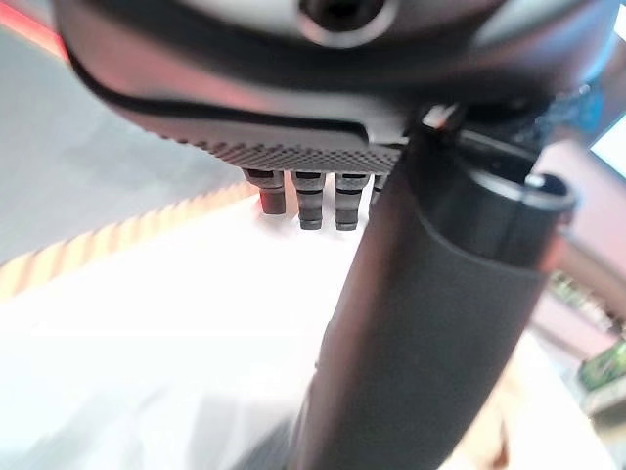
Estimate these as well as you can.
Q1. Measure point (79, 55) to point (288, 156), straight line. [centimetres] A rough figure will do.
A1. around 4 centimetres

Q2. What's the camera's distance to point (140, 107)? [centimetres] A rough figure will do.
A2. around 6 centimetres

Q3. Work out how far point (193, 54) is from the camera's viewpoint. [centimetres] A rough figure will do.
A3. around 5 centimetres

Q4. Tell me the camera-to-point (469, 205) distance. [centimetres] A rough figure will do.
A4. around 5 centimetres

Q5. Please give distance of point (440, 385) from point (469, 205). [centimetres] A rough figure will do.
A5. around 4 centimetres

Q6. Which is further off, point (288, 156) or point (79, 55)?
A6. point (288, 156)

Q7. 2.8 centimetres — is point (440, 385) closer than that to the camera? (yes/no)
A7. no

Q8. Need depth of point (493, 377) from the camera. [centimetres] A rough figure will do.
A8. around 6 centimetres

